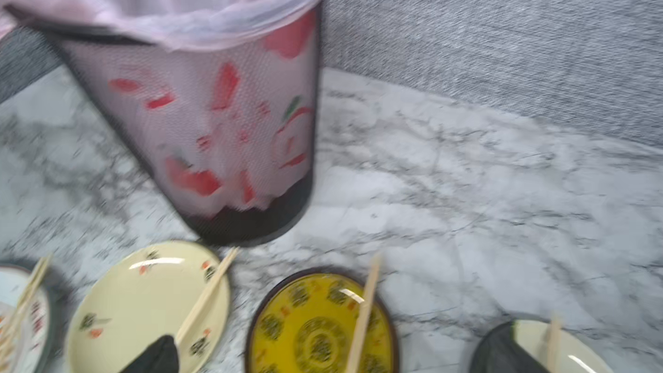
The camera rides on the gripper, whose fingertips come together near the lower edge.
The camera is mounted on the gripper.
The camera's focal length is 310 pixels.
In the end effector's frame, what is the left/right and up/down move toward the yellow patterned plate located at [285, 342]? left by 2.0 inches / down by 7.8 inches
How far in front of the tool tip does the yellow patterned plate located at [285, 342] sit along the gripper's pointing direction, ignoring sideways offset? roughly 6.1 inches
